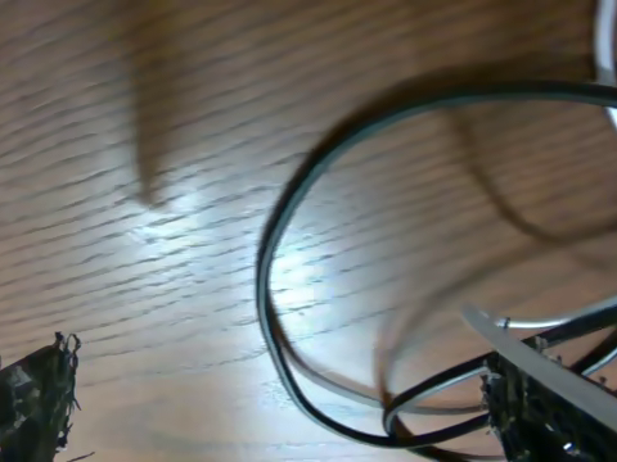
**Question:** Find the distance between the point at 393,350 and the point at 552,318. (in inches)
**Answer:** That's roughly 2.2 in.

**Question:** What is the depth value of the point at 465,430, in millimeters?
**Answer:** About 189 mm from the camera.

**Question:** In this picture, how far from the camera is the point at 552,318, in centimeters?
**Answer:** 15.7 cm from the camera.

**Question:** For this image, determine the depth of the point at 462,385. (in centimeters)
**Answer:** The point at 462,385 sits about 17.6 cm away.

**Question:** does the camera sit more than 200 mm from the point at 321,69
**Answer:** no

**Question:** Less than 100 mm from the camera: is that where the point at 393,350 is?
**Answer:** no

